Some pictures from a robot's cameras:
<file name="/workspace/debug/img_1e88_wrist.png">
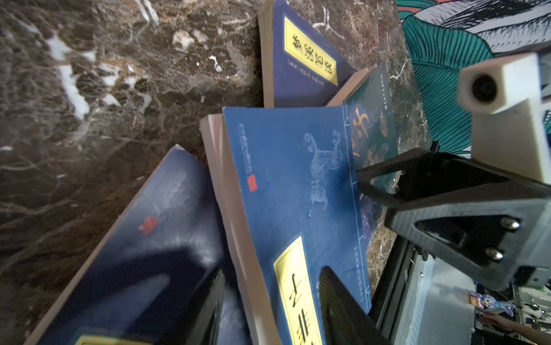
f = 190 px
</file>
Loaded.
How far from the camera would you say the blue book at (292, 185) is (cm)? 11.7 cm
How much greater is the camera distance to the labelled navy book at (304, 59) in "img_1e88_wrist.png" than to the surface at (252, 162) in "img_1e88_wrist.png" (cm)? 9.6 cm
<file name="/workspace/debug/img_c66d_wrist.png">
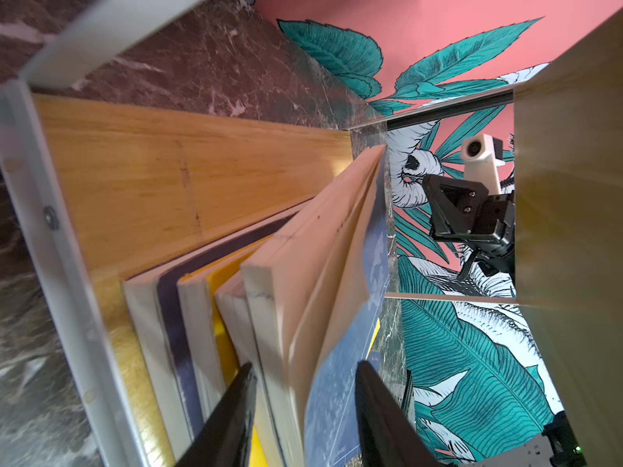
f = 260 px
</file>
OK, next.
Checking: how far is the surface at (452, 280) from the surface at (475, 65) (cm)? 50.7 cm
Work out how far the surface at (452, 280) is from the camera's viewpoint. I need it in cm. 76.1 cm
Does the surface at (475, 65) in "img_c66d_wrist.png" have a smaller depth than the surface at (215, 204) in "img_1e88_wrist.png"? no
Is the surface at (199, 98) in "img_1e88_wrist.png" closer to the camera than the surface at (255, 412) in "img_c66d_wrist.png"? no
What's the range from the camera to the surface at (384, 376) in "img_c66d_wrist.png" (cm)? 56.8 cm
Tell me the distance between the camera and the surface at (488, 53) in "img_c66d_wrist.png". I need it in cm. 44.3 cm
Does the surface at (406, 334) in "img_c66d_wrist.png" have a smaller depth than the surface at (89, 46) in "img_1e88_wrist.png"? no
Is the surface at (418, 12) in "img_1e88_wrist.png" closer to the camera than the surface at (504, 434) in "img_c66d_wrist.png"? yes
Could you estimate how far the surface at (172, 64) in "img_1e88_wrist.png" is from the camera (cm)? 13.2 cm
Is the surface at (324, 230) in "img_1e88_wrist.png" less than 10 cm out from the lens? no
